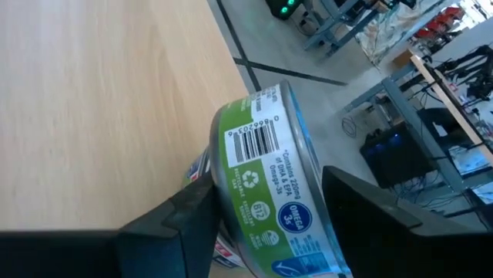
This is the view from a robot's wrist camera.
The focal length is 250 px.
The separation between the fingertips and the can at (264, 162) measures 2.5 cm.
